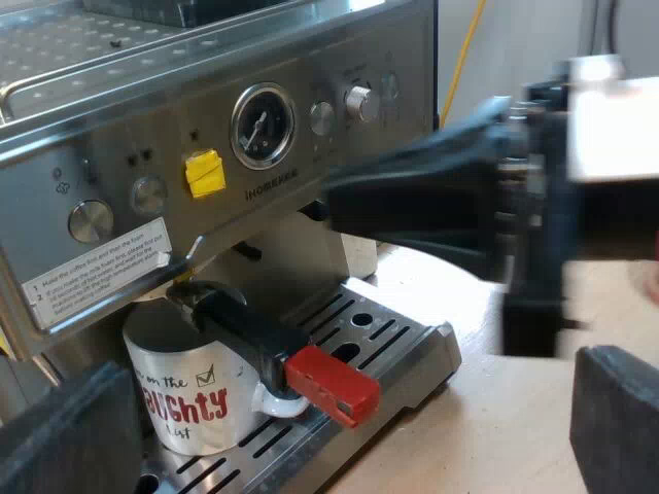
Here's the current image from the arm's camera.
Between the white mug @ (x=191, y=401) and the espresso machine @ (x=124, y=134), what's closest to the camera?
The espresso machine.
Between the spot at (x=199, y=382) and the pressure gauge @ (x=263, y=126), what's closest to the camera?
The pressure gauge @ (x=263, y=126).
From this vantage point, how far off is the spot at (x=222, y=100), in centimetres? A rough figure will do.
31 centimetres.
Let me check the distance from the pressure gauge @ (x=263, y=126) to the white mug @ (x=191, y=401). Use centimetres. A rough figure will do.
19 centimetres.
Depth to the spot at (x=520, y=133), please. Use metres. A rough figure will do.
0.23 metres.
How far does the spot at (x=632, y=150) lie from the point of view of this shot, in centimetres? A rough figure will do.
19 centimetres.
